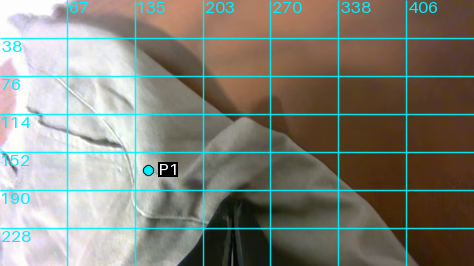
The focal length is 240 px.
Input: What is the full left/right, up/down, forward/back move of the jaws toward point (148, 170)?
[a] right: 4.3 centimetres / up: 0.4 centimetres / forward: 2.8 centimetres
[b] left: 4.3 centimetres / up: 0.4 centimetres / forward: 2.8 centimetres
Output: b
